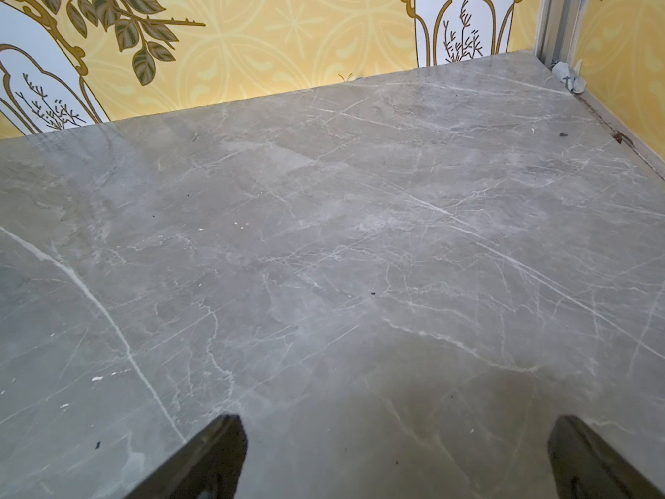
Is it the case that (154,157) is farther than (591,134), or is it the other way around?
(154,157)

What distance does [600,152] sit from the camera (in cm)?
24.8

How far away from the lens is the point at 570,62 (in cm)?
37.4

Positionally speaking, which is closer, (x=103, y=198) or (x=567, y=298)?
(x=567, y=298)

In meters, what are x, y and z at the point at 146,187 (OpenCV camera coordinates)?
(-0.177, -0.057, 0.364)

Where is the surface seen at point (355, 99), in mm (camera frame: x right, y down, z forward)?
(32, -170, 402)

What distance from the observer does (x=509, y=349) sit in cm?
16.8

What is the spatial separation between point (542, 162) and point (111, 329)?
13.49 inches

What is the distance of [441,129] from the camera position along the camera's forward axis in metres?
0.32

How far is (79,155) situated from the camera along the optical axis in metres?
0.45

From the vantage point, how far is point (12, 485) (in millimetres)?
198

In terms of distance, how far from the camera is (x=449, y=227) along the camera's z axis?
23.4 centimetres

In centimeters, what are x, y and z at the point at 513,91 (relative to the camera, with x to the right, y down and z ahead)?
(20.2, -16.3, 33.7)

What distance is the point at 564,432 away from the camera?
0.266 ft

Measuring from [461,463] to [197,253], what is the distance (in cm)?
22.8

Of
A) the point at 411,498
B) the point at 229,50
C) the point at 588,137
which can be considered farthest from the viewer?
the point at 229,50

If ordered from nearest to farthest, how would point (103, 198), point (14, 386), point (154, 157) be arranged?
point (14, 386) < point (103, 198) < point (154, 157)

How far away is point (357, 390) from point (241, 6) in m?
0.43

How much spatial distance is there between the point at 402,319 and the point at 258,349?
88mm

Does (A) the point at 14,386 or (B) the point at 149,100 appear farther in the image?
(B) the point at 149,100

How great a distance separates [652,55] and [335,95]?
334 mm

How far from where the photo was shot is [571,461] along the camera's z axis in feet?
0.25

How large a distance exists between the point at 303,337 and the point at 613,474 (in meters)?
0.16
